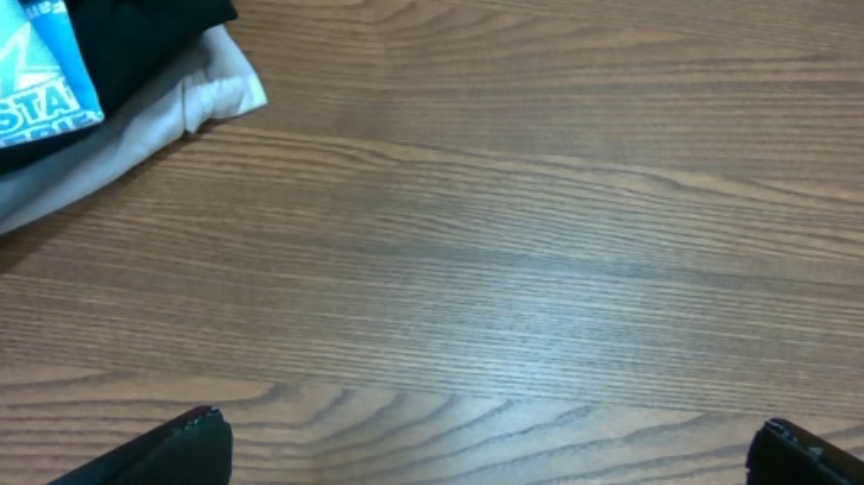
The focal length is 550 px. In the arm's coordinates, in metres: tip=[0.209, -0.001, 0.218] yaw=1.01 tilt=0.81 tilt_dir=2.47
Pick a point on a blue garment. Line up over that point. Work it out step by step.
Blue garment: pixel (24, 98)
Going straight down, the gripper lands at: (443, 443)
Offset right in the picture: about -0.189 m
Offset up in the picture: about 0.135 m
Picture right, in the arm's axes = (cos(yaw), sin(yaw)) = (cos(1.01), sin(1.01)) = (0.532, 0.847)
Picture up, in the arm's axes = (-sin(yaw), cos(yaw)) = (-0.847, 0.532)
Move = offset right * picture right + offset up * picture up = -0.189 * (0.532, 0.847) + 0.135 * (-0.847, 0.532) = (-0.215, -0.088) m
Target = tip + move = (0.209, -0.001) + (-0.215, -0.088) = (-0.006, -0.089) m
Distance to move = sqrt((-0.215)^2 + (-0.088)^2) = 0.232 m
Already lined up (within 0.02 m)? 0.232 >= 0.02, so no
